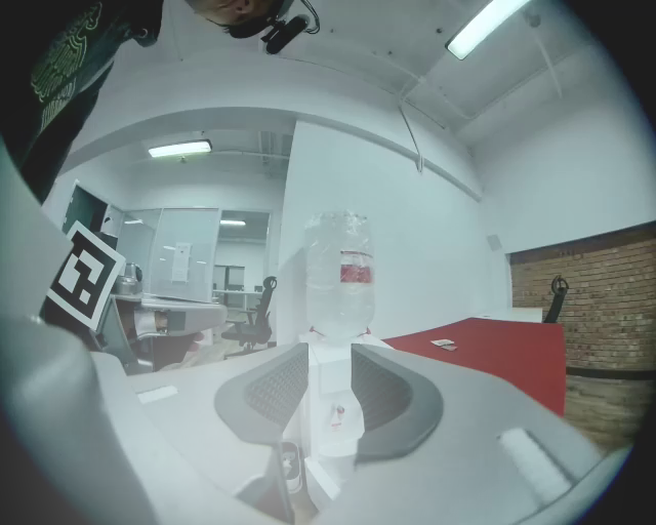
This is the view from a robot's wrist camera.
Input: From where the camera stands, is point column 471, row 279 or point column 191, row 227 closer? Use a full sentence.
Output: Point column 471, row 279 and point column 191, row 227 differ in depth, and the closer of them is point column 471, row 279.
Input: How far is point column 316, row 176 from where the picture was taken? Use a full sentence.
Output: In camera coordinates, point column 316, row 176 has a depth of 76.9 centimeters.
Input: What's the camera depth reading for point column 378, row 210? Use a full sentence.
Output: Point column 378, row 210 lies at roughly 84.9 centimeters from the camera.
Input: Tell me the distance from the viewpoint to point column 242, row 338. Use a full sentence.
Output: The camera sees point column 242, row 338 at a depth of 155.6 centimeters.
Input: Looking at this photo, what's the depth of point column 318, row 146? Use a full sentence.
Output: The depth of point column 318, row 146 is 79.8 centimeters.
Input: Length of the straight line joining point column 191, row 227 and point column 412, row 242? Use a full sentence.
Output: Going straight from point column 191, row 227 to point column 412, row 242 covers 323.7 centimeters.
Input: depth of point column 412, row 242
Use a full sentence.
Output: The estimated depth of point column 412, row 242 from the camera is 89.4 centimeters.
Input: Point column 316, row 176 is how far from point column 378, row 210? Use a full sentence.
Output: Point column 316, row 176 lies at a distance from point column 378, row 210 of about 39.4 centimeters.
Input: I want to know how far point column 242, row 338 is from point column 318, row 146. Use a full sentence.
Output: The real-world distance between point column 242, row 338 and point column 318, row 146 is approximately 197.5 centimeters.
